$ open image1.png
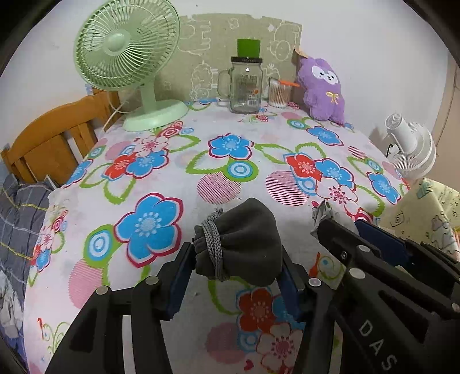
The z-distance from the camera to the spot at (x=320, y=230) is 0.11 m.
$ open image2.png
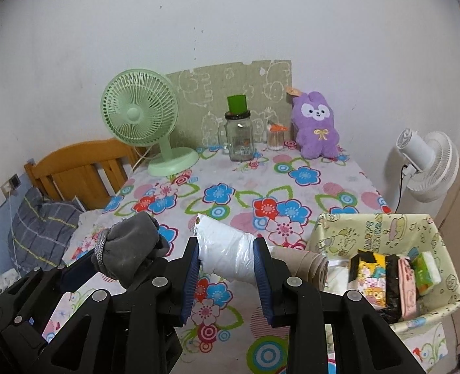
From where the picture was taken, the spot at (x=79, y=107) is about 0.63 m away.
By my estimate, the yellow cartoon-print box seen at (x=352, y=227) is 0.23 m from the camera.
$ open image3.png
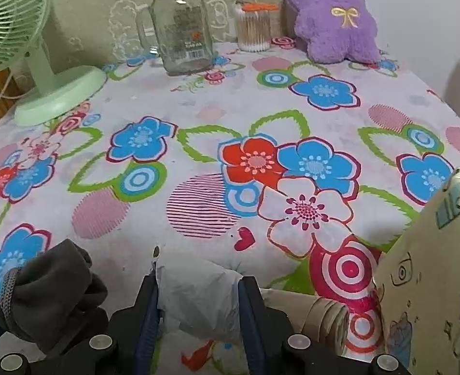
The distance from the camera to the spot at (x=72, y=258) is 0.13 m.
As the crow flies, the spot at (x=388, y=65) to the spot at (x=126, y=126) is 0.40 m.
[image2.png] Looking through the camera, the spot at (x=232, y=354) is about 0.19 m away.
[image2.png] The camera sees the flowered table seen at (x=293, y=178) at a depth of 0.49 m.
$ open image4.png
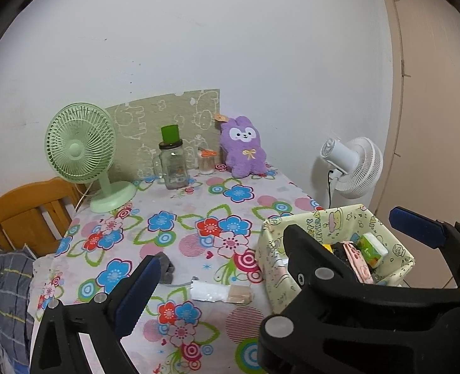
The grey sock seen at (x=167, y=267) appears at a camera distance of 0.29 m.
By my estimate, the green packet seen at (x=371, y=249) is 0.23 m from the camera.
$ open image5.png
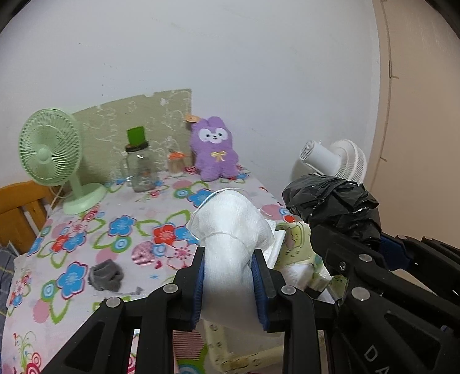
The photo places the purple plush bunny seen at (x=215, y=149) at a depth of 0.57 m.
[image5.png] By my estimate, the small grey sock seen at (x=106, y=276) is 0.23 m from the camera.
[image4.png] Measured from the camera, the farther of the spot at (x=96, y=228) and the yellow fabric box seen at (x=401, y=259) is the spot at (x=96, y=228).
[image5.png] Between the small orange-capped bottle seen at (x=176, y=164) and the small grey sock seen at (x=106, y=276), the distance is 0.43 m.
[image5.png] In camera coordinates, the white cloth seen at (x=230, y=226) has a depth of 0.11 m.
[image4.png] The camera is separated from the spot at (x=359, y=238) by 0.26 m.
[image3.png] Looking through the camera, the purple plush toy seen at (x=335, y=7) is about 0.36 m away.
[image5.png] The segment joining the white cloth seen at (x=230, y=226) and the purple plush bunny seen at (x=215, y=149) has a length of 0.49 m.
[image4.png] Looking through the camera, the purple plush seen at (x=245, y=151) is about 0.61 m away.
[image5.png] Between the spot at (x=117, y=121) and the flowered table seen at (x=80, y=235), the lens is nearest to the flowered table seen at (x=80, y=235).
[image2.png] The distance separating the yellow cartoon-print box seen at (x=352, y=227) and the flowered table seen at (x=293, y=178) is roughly 0.27 m.
